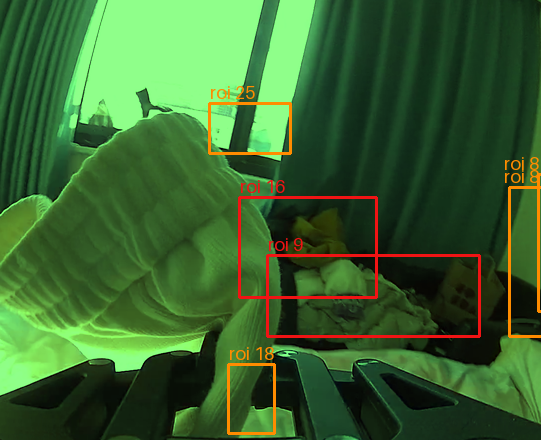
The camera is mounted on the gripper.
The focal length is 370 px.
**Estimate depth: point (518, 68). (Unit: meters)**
1.65 m.

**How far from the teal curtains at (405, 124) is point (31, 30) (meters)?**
1.85 m.

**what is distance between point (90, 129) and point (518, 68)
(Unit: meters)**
2.33 m.

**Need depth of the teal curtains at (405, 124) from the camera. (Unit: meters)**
1.65 m.

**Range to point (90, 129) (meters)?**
1.59 m.

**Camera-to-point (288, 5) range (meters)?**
1.68 m.

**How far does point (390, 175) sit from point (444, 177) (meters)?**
0.32 m.

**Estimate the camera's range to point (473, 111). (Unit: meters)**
1.69 m.

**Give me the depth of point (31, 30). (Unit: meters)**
1.33 m.

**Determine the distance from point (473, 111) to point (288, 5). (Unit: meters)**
1.10 m.

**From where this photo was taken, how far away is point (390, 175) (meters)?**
1.69 m.

